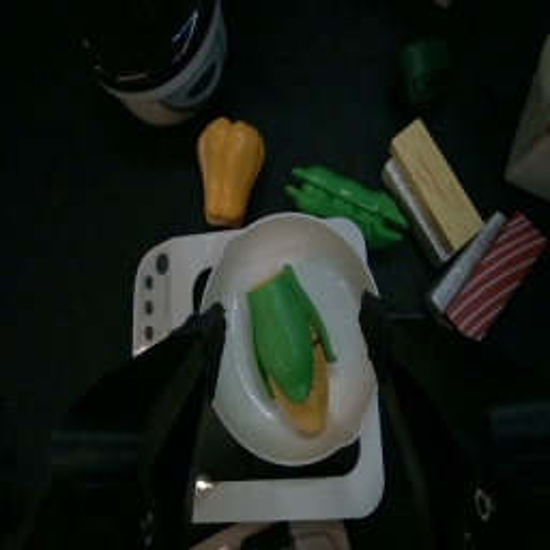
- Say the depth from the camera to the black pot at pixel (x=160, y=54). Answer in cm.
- 25.4 cm
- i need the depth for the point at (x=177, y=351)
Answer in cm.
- 10.2 cm
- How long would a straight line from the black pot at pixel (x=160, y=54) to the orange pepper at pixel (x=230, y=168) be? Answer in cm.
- 8.2 cm
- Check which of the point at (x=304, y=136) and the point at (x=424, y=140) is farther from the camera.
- the point at (x=304, y=136)
